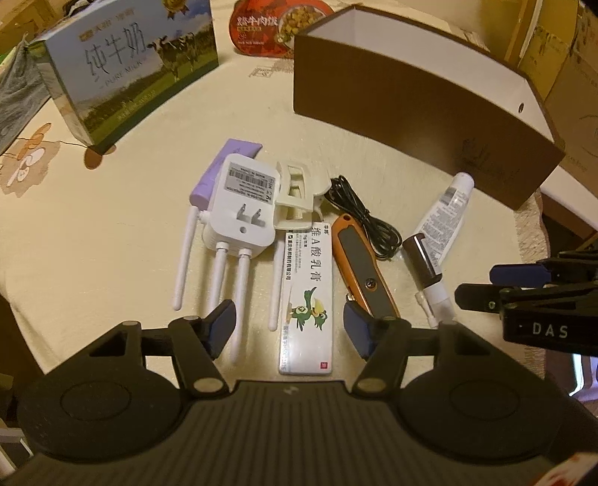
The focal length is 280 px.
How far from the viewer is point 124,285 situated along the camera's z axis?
0.769ft

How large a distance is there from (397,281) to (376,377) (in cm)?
19.2

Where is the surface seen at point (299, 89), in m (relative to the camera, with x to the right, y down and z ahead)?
(0.012, -0.186, 0.314)

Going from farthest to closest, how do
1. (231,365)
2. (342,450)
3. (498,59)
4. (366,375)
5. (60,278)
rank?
(498,59) → (60,278) → (231,365) → (366,375) → (342,450)

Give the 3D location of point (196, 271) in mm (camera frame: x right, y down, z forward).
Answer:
(-86, 31, 243)

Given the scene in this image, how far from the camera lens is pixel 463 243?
0.259 meters

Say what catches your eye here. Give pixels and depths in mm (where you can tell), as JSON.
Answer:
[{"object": "black cable", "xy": [358, 217]}, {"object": "orange utility knife", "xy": [362, 269], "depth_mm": 226}, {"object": "white ointment box", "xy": [307, 283], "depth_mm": 211}, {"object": "cream clip", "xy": [299, 194], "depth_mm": 240}, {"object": "blue milk carton", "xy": [130, 67], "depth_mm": 284}, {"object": "white plug-in router", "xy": [239, 209], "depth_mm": 224}]

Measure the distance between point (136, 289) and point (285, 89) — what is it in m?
0.343

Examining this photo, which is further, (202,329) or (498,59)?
(498,59)

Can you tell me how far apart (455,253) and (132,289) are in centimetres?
32.5

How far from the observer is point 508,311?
10.8 centimetres

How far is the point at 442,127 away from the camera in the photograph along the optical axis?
259 millimetres

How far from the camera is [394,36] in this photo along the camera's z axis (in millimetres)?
374

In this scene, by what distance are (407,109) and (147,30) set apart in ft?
1.174

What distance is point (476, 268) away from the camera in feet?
0.801

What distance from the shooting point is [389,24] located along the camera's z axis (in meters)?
0.357

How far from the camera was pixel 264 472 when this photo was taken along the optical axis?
0.036 metres

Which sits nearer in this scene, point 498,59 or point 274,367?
point 274,367
